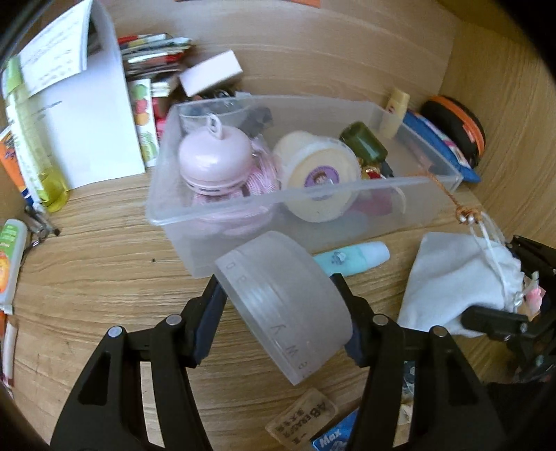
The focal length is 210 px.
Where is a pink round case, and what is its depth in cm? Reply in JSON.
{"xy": [215, 160], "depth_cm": 14.3}
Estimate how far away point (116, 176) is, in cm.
20.2
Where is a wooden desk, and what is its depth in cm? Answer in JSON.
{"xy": [104, 250], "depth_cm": 14.4}
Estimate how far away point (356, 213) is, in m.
0.140
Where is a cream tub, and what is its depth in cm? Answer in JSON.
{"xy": [320, 173], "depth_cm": 15.7}
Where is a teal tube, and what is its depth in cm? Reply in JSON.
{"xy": [351, 260], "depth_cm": 15.4}
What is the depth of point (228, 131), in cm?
15.2
